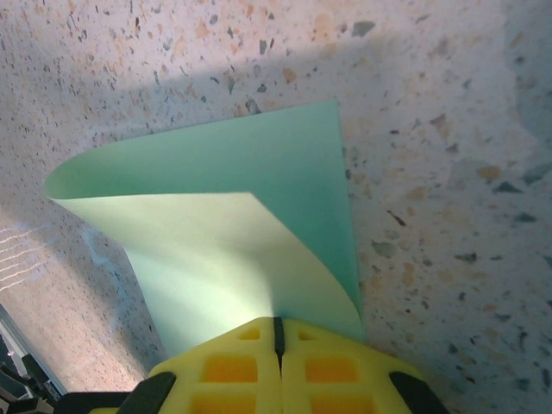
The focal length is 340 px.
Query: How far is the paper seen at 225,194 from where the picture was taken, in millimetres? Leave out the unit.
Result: 89
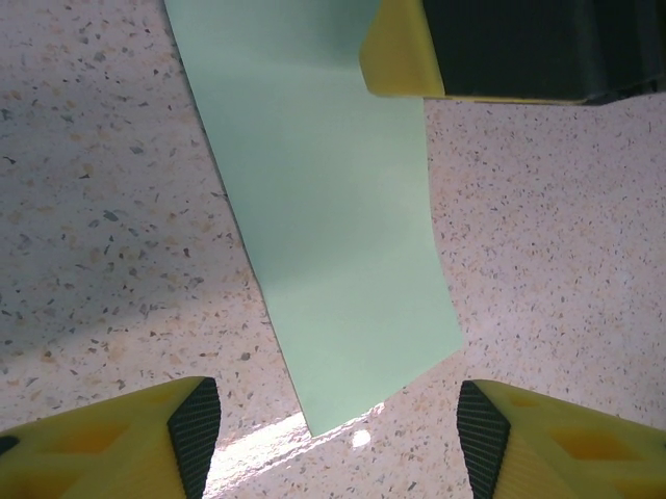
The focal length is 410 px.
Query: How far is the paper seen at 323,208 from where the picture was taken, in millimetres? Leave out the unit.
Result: 184
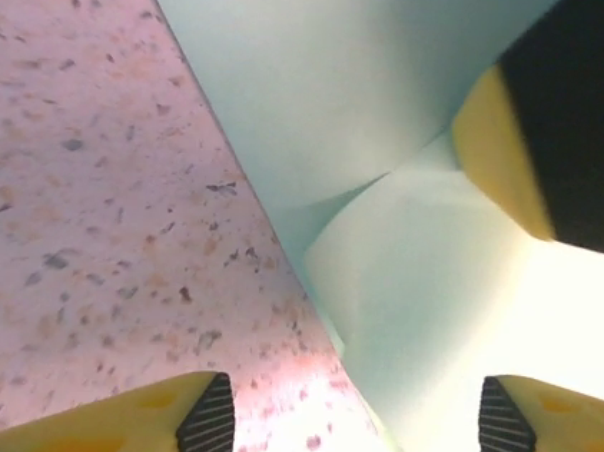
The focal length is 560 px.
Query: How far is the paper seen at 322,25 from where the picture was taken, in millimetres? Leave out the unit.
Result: 132
